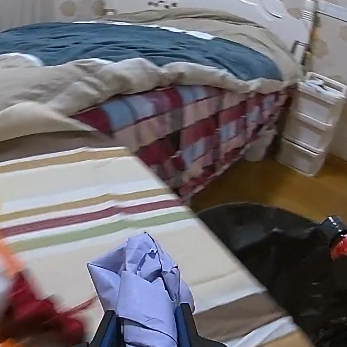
Give me the depth of point 289,106. (Unit: m) Format: JSON -> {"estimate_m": 1.85}
Tell me the distance from the viewpoint to point 139,170. (Unit: m) Format: JSON -> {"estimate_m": 0.36}
Give me the depth of point 304,75. (Unit: m) Format: JSON -> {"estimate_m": 1.93}
please estimate depth for point 18,226
(Unit: m) Format: JSON -> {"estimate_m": 0.25}
Which has the larger distance to the camera, point 56,204 or point 309,154? Format: JSON -> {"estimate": "point 309,154"}
Give me the range from the camera to point 170,32. (Unit: m) Format: JSON -> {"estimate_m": 1.60}
what's the real distance point 56,204 to point 139,170
(Unit: m) Format: JSON -> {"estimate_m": 0.11}
Point 18,226 to point 304,75, how far, in m? Format: JSON -> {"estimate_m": 2.06}
